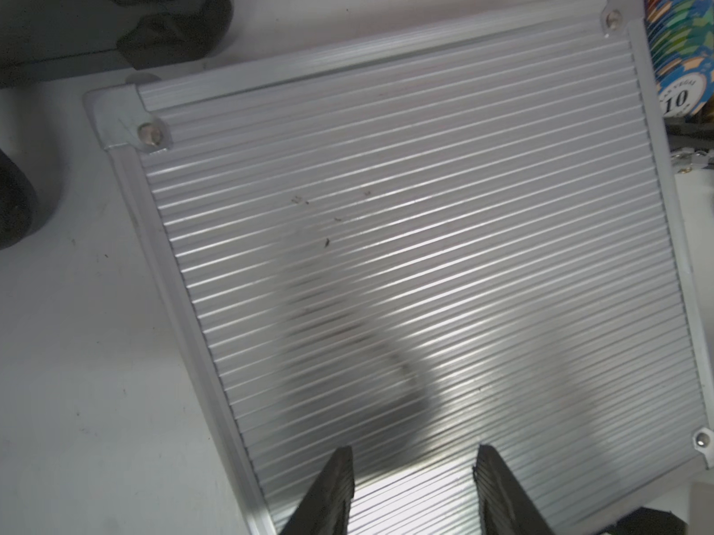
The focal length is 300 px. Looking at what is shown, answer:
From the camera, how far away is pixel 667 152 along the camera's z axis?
11.9 cm

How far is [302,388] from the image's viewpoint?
11.0 centimetres

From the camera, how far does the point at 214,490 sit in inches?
6.38

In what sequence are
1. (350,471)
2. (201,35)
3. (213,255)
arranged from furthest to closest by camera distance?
(201,35), (213,255), (350,471)

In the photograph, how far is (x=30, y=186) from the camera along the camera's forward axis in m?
0.143

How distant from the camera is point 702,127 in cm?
15.0

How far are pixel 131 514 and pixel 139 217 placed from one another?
150mm

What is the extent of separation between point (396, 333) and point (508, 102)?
0.094 meters

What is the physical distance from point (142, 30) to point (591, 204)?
19.4cm

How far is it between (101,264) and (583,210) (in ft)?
0.733

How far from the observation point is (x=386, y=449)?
113mm

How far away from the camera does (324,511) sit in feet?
0.211

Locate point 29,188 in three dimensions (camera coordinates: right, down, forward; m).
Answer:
(-0.143, -0.032, 0.148)

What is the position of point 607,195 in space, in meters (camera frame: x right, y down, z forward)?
(0.105, -0.029, 0.117)

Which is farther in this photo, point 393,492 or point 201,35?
point 201,35

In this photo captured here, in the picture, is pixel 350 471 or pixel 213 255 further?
pixel 213 255

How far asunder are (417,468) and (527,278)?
8.3cm

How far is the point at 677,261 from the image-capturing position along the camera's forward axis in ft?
0.393

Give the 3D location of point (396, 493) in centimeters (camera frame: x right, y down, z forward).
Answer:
(1.6, 8.3, 11.4)

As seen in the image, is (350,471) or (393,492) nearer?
(350,471)

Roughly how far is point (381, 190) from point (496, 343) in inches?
2.83

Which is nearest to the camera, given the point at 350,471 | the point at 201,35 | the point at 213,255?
the point at 350,471

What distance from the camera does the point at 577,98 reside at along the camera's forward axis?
0.115 m
